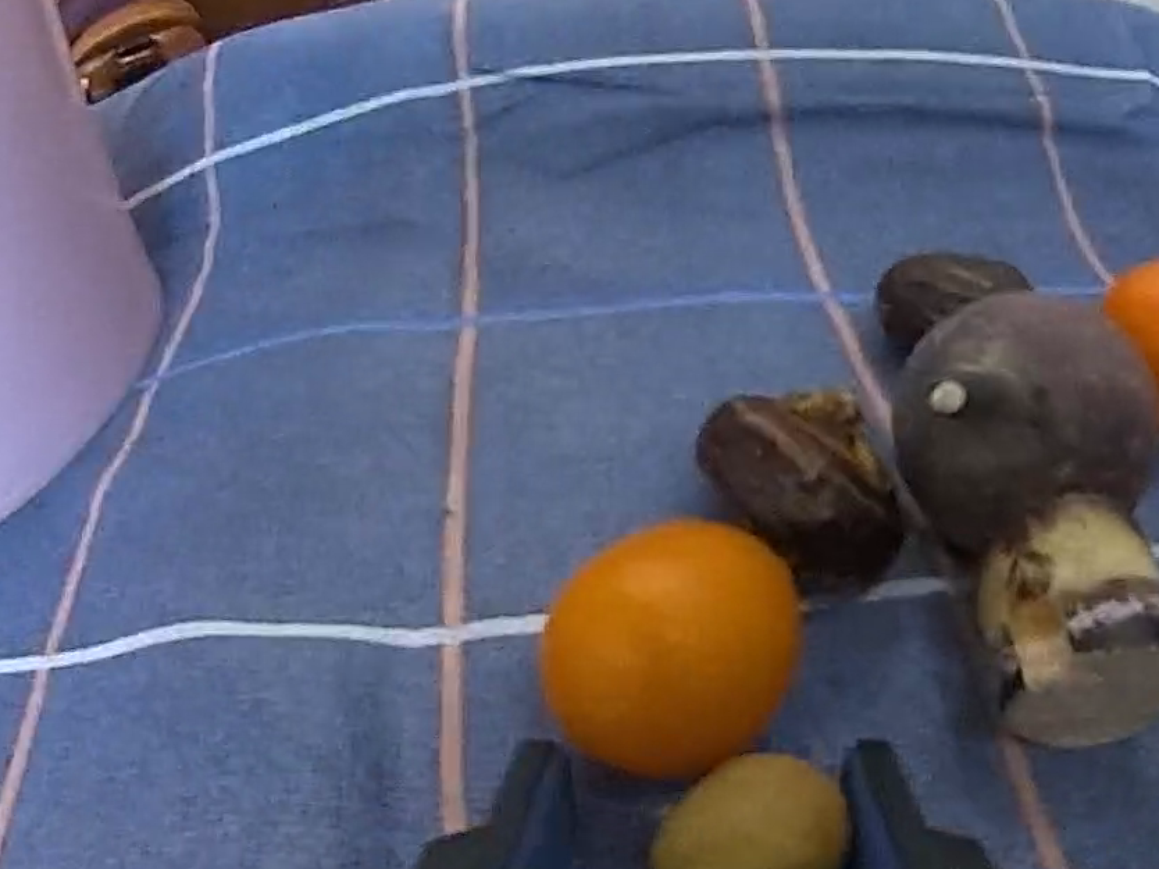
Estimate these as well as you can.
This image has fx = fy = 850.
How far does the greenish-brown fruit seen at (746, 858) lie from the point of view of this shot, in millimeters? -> 100 mm
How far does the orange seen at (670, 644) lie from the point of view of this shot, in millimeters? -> 111 mm
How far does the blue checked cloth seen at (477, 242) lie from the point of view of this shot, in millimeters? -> 215 mm
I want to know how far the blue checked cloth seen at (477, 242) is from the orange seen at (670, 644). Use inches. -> 6.0 in
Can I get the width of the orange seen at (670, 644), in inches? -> 1.4 in
